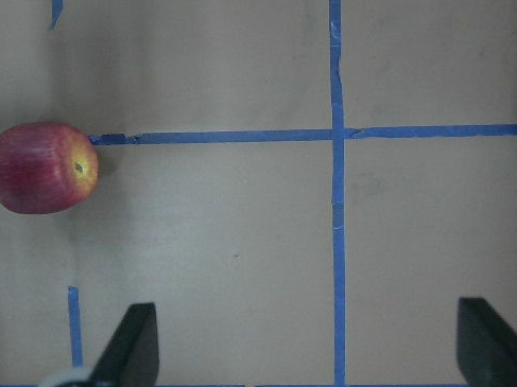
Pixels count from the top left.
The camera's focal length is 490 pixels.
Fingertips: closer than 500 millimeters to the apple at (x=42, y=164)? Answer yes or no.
Yes
